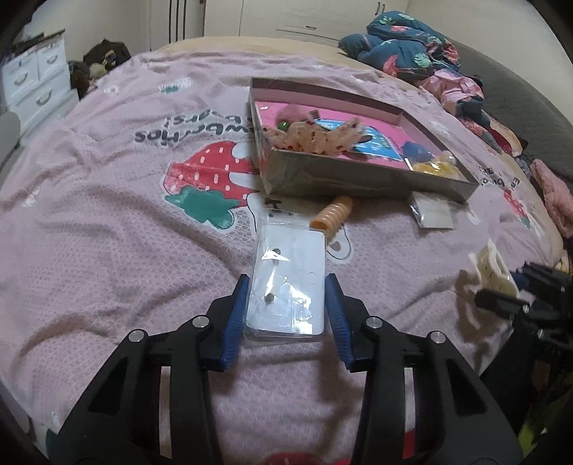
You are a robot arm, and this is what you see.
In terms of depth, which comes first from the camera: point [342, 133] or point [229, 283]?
Point [229, 283].
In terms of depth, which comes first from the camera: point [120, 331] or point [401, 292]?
Point [120, 331].
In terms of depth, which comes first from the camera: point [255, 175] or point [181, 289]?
Point [181, 289].
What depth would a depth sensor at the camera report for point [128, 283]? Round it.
Approximately 0.11 meters.
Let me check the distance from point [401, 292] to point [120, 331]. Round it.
Approximately 0.20 meters.
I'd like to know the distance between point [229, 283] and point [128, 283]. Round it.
Approximately 0.07 meters.
